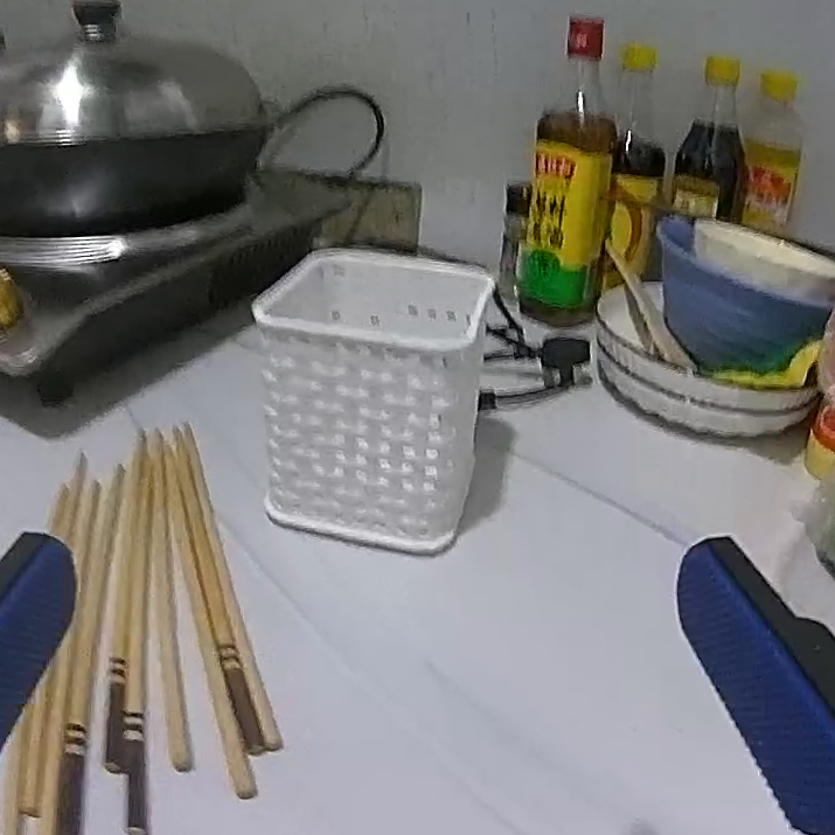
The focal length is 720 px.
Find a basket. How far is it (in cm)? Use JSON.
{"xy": [374, 399], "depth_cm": 31.5}
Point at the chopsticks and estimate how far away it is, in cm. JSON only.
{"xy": [140, 633], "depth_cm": 27.9}
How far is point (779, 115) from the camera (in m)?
0.53
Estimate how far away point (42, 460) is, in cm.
39.8
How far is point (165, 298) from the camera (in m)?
0.50
